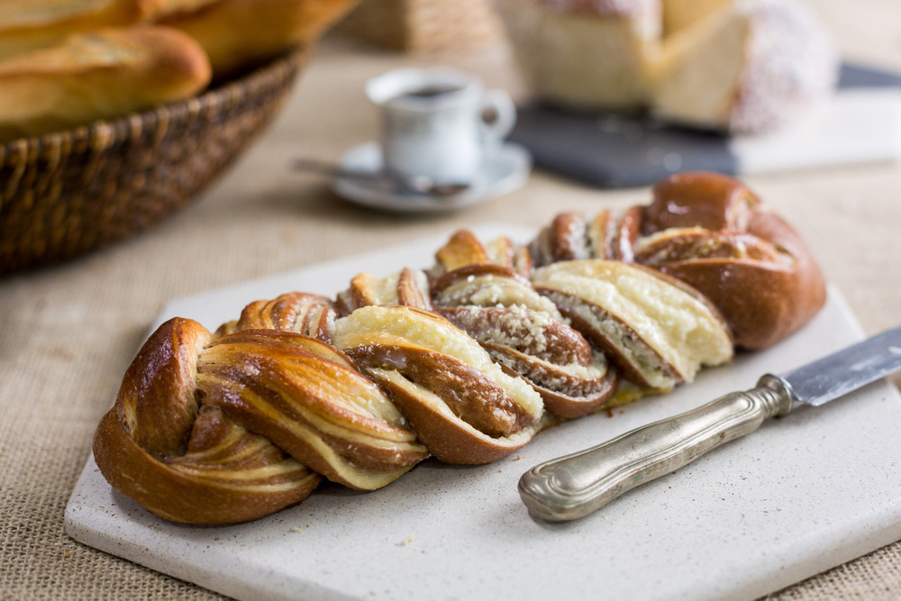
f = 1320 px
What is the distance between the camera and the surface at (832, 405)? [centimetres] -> 55.6 centimetres.
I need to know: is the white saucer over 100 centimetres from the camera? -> No.
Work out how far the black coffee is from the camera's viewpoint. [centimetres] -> 76.9 centimetres.
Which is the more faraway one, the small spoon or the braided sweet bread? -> The small spoon.
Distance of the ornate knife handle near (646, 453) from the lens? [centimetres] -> 51.4 centimetres.
